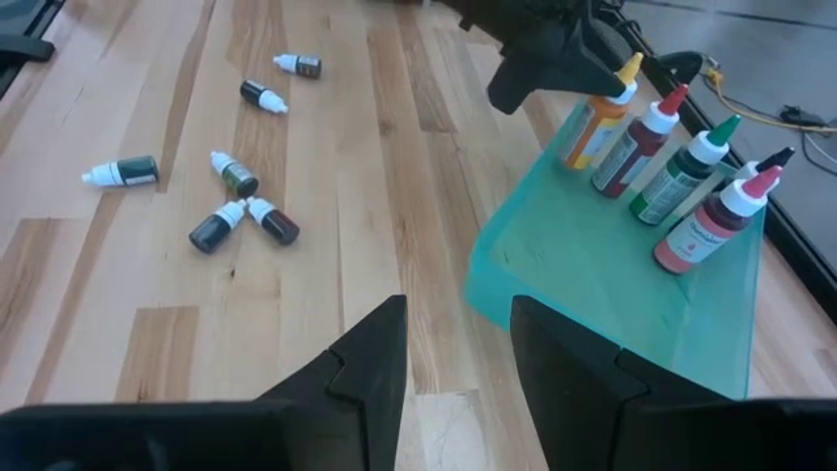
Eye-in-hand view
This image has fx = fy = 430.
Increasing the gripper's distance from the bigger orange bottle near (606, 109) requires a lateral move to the left.
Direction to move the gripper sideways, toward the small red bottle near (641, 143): right.
